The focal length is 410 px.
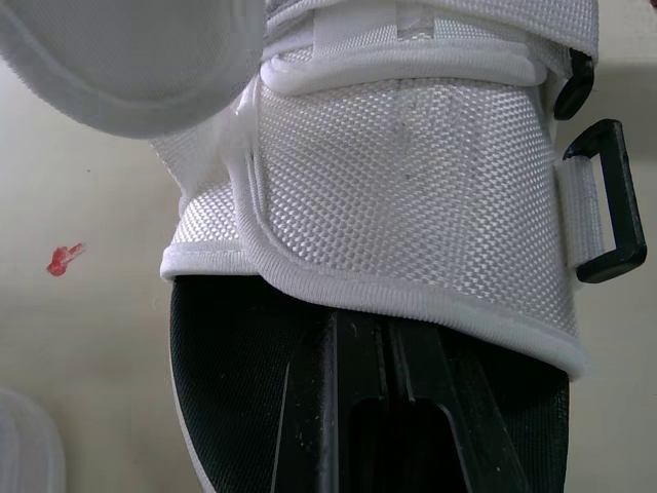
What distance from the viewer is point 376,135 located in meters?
0.085

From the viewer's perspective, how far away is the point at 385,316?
0.224 feet

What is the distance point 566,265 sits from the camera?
3.47 inches

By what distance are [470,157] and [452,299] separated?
0.033 m

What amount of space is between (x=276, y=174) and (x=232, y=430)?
0.174 feet

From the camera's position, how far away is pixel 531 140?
0.305ft

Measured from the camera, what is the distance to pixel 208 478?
0.077 metres

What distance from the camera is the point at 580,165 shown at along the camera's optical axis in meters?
0.099

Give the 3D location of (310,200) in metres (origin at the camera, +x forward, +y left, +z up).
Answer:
(0.080, 0.004, 0.009)

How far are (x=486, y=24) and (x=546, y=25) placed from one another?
0.048ft

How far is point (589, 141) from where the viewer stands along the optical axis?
0.099 meters

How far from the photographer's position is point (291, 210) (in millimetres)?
80

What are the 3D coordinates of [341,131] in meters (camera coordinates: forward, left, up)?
(0.086, -0.002, 0.024)

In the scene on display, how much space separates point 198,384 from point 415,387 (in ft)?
0.163

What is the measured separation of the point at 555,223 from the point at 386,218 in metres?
0.043

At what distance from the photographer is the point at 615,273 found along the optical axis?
0.090 m

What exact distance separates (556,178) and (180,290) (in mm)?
94

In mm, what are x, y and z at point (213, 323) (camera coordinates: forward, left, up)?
(88, 25, -17)

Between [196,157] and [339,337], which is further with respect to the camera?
[196,157]
